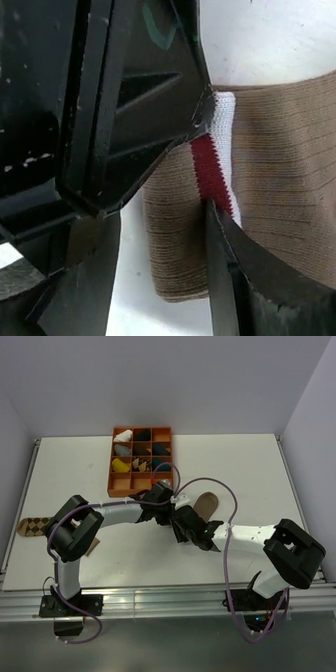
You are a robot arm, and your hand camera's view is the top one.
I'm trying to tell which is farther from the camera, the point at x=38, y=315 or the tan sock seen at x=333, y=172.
tan sock seen at x=333, y=172

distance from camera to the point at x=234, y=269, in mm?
84

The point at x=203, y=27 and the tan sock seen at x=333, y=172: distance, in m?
0.078

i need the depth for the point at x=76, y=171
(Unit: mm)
64

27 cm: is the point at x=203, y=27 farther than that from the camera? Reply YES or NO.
NO

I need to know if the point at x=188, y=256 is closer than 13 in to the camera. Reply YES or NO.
YES

